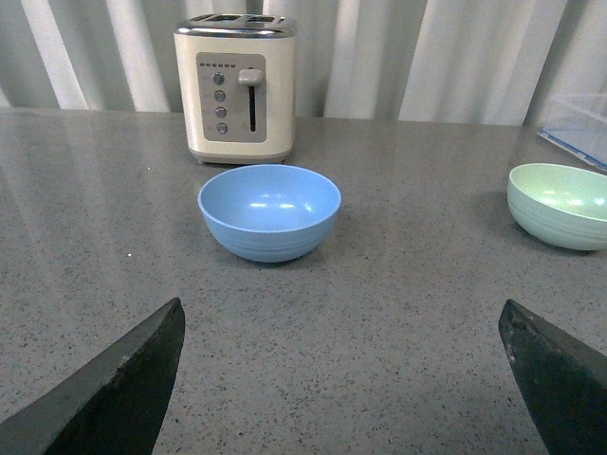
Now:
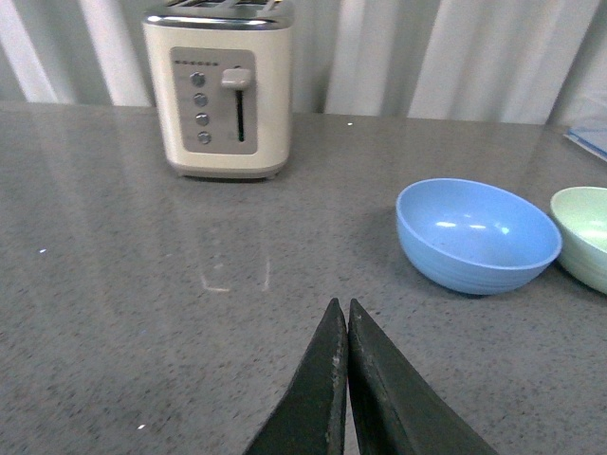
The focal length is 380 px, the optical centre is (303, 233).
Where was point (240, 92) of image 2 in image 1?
[253, 89]
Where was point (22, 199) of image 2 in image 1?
[67, 181]
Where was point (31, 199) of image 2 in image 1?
[75, 181]
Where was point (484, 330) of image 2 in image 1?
[452, 269]
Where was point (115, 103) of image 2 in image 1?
[138, 110]
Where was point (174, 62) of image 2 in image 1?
[199, 64]
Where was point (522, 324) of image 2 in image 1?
[484, 266]
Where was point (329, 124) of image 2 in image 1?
[328, 125]
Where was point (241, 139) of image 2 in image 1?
[253, 129]
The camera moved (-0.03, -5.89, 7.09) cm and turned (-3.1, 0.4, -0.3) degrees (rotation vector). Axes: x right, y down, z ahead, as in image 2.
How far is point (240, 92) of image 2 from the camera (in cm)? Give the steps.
In image 1: (253, 89)
Lens distortion: small
Corrected for the turn = (253, 89) rotated by (3.1, -0.4, 0.3) degrees = (250, 65)
Shift in y = 65 - 92 = -27 px
Pixels from centre = 65 - 233 = -168 px
Depth = (focal length · move down - pixels from centre · move ahead) / shift = (380 · (-5.89) - (-168) · 7.09) / (-27) = (-2238.2 - (-1191.12)) / (-27) = -1047.08 / (-27) = 38.8 cm
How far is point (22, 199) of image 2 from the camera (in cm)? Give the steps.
In image 1: (67, 181)
Lens distortion: small
Corrected for the turn = (67, 181) rotated by (3.1, -0.4, 0.3) degrees = (61, 158)
Shift in y = 158 - 199 = -41 px
Pixels from centre = 158 - 233 = -75 px
Depth = (focal length · move down - pixels from centre · move ahead) / shift = (380 · (-5.89) - (-75) · 7.09) / (-41) = (-2238.2 - (-531.75)) / (-41) = -1706.45 / (-41) = 41.6 cm
